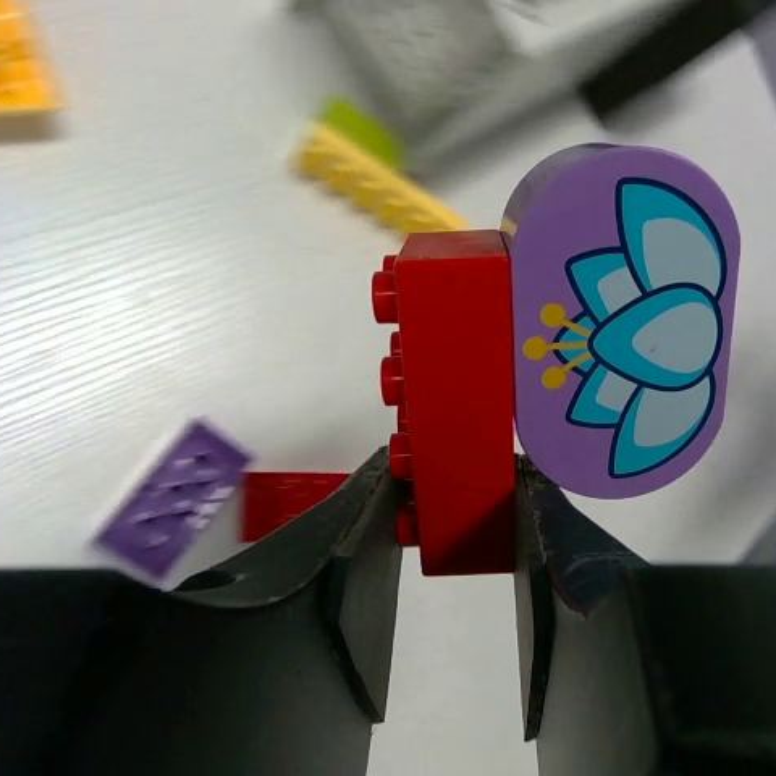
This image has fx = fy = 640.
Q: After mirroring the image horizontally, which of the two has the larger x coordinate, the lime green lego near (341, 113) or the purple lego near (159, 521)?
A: the purple lego
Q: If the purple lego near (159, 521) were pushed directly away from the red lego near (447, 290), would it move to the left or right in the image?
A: left
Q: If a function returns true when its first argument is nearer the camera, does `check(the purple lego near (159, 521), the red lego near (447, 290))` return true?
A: no
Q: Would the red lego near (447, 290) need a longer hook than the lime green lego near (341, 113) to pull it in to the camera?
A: no
